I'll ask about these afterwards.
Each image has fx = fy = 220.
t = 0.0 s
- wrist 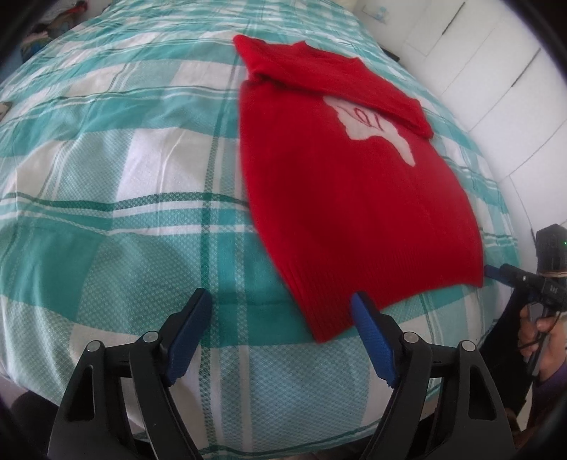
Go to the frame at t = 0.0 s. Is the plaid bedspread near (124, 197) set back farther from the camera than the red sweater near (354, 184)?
No
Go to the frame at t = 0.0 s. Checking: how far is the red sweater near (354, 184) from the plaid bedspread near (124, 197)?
About 0.188 meters.
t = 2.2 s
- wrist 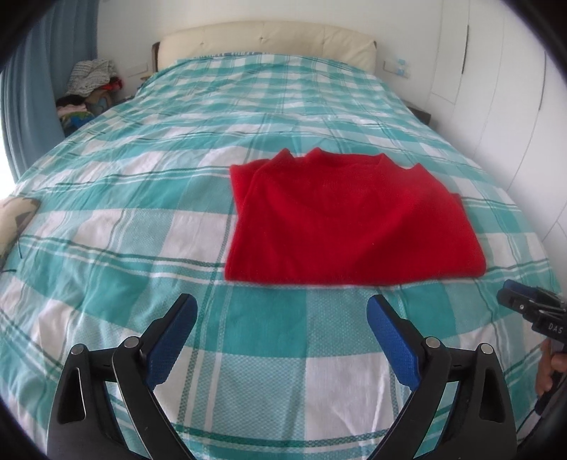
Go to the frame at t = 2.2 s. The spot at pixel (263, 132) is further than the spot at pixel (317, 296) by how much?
Just about 0.254 meters.
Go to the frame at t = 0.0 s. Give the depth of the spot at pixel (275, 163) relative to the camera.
About 0.169 meters from the camera.
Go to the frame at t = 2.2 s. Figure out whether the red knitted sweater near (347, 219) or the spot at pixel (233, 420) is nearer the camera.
The spot at pixel (233, 420), it seems.
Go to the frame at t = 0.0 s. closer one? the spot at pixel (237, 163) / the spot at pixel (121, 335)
the spot at pixel (121, 335)
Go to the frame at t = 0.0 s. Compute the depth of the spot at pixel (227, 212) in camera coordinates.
That's 0.141 meters.
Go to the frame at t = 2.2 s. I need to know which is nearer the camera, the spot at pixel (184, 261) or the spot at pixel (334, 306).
The spot at pixel (334, 306).
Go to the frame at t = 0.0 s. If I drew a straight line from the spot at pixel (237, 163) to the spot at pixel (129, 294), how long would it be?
Close to 0.125 meters.
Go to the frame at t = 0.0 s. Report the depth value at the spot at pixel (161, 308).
I'd estimate 0.101 meters.
